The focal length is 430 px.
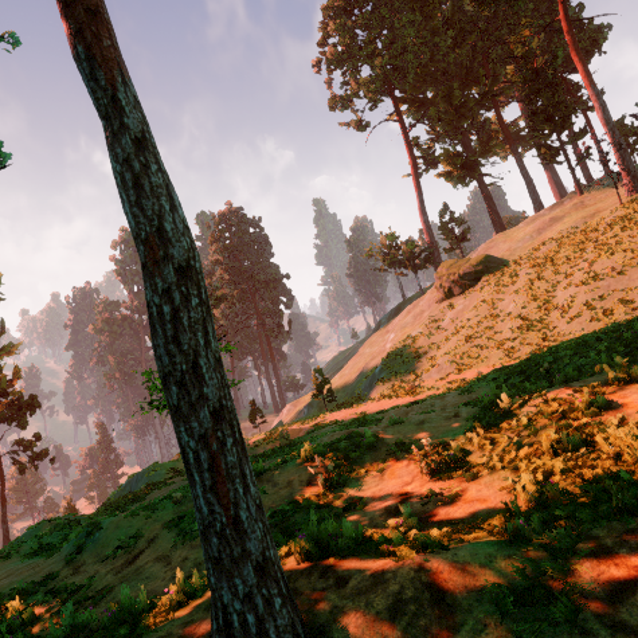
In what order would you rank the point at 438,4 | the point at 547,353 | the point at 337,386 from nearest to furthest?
the point at 547,353 → the point at 337,386 → the point at 438,4

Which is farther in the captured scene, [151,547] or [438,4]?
[438,4]

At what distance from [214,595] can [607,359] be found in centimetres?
1142

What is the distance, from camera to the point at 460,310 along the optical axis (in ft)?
115

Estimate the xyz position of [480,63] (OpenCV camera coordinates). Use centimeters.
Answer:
(2035, -3256, 5302)

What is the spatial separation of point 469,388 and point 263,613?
46.5ft

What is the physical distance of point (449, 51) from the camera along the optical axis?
51.6m

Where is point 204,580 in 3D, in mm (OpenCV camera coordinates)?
(-1738, 3884, 6743)

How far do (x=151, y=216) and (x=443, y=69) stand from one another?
61.6 m

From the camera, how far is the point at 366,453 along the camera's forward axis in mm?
11741

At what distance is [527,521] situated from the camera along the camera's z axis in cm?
564

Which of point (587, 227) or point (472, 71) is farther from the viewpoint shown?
point (472, 71)

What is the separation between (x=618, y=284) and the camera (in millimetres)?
21552

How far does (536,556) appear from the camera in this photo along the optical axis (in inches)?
187

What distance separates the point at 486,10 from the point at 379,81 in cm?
1458

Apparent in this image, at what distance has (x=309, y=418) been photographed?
1410 inches

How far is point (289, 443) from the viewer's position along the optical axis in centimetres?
2128

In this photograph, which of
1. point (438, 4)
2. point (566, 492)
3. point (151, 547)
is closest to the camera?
point (566, 492)

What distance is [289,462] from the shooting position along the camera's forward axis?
12.8 metres

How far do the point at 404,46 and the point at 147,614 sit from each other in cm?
5628

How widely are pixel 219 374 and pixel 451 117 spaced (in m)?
57.7

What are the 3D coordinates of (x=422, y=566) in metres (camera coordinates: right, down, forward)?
(1.07, 2.58, 4.89)

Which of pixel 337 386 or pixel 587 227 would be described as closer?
pixel 587 227
